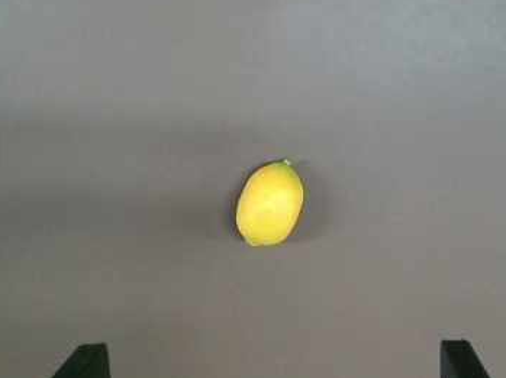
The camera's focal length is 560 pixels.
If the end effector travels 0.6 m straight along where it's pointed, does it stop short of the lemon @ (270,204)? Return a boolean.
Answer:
false
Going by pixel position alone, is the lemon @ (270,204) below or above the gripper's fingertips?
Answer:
above
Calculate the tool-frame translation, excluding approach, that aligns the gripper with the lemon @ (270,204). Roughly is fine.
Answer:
3 cm left; 4 cm down
